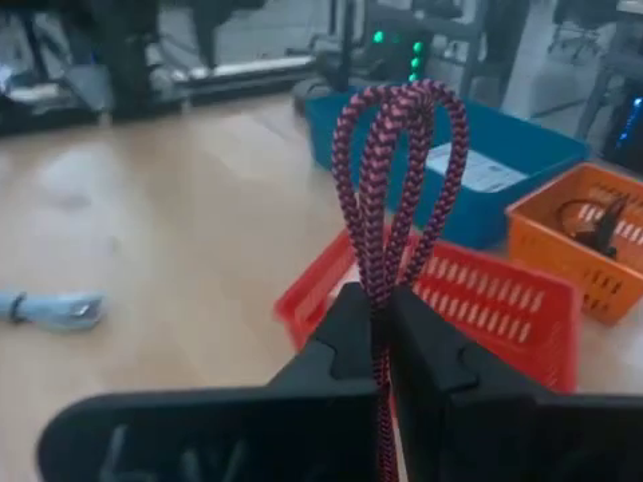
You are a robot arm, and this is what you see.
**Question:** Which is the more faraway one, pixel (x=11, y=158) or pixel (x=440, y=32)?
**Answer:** Pixel (x=440, y=32).

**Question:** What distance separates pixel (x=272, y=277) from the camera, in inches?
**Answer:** Around 14 in.

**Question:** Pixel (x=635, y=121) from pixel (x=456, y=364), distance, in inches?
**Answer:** Around 126 in.

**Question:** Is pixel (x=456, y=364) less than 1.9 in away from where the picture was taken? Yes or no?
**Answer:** No.

